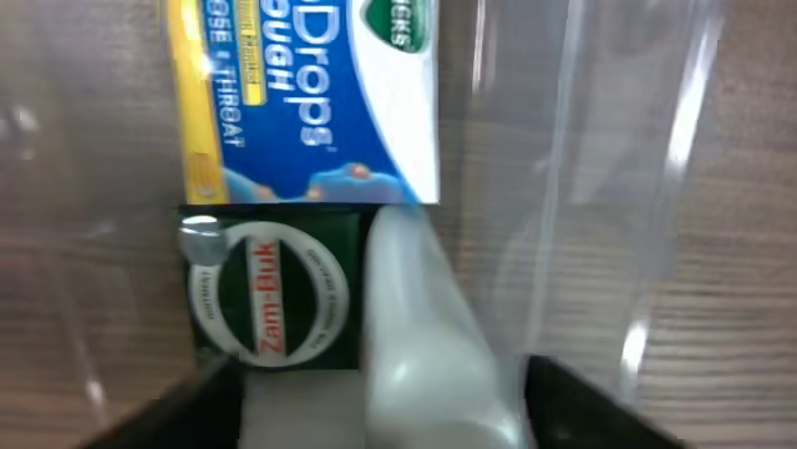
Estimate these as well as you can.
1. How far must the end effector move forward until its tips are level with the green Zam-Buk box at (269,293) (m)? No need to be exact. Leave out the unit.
0.04
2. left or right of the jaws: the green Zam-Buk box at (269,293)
left
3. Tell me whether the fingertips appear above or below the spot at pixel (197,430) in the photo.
above
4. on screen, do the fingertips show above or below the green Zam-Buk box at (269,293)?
below
